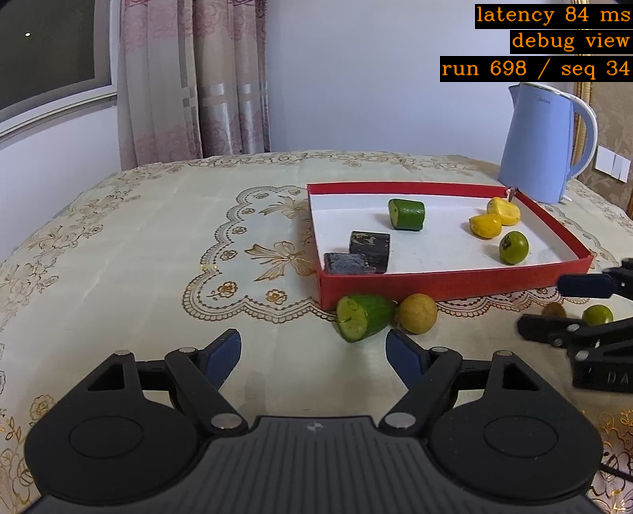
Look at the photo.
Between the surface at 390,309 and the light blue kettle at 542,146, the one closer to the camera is the surface at 390,309.
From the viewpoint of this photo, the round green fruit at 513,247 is 25.5 centimeters away.
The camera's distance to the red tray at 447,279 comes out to 21.0 centimeters.
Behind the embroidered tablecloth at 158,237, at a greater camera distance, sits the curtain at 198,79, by 42.7 centimeters.
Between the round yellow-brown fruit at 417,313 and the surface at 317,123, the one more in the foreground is the round yellow-brown fruit at 417,313.
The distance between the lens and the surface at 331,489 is 4.1 centimeters.
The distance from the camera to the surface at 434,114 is 107.1 centimeters.
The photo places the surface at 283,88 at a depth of 116.3 centimeters.
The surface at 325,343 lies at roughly 19.8 centimeters from the camera.
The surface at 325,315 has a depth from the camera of 22.0 centimeters.
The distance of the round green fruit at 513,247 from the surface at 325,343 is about 21.8 centimeters.
